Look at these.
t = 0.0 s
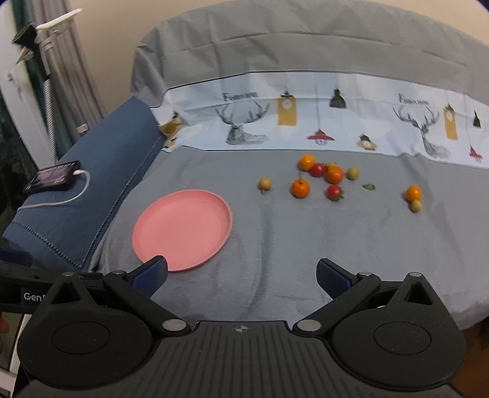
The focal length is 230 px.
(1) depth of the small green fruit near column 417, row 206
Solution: Its depth is about 14.9 inches.
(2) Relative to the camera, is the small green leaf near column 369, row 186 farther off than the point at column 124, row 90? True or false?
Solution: false
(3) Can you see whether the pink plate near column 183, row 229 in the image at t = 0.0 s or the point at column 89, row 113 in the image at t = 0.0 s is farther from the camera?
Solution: Probably the point at column 89, row 113 in the image at t = 0.0 s.
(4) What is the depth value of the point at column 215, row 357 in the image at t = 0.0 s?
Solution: 1.8 inches.
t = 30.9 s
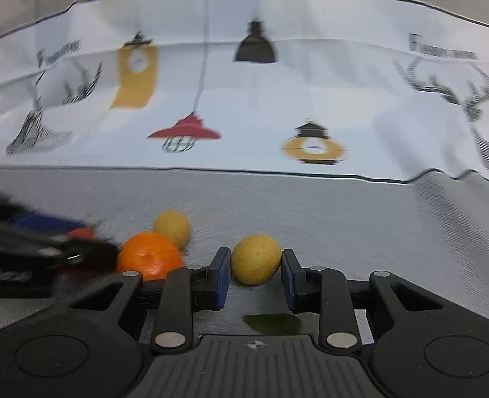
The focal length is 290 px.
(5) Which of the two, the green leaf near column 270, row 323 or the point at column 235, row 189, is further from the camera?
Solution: I'd go with the point at column 235, row 189.
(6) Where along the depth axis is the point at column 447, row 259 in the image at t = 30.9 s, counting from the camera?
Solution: The point at column 447, row 259 in the image at t = 30.9 s sits about 6.4 inches away.
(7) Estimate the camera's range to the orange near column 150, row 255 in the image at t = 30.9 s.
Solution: 6.0 inches, roughly.
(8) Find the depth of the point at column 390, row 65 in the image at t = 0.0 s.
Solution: 21.0 inches, roughly.
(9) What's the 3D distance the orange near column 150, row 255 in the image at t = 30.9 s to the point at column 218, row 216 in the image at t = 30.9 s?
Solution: Close to 2.7 inches.
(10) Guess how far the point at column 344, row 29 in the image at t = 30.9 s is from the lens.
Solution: It's roughly 13.2 inches from the lens.
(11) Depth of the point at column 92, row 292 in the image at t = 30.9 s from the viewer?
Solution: It's roughly 3.1 inches from the lens.
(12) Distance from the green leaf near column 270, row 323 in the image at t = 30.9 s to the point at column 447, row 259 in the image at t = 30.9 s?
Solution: That's roughly 5.1 inches.
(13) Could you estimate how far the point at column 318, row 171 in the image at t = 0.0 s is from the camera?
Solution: About 19.6 inches.
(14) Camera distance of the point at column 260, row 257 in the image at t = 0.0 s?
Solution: About 15.0 inches from the camera.
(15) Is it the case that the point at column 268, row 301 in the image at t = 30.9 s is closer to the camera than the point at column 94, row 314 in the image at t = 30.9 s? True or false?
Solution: false
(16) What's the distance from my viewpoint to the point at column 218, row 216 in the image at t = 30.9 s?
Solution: Approximately 8.3 inches.
